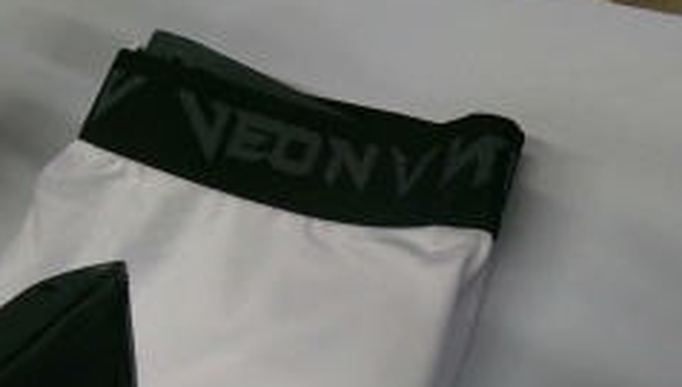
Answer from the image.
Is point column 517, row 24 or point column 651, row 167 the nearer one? Point column 651, row 167
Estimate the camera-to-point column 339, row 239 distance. 18.9 centimeters
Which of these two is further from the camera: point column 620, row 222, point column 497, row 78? Point column 497, row 78
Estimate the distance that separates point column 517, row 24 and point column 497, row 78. 2.8 centimeters
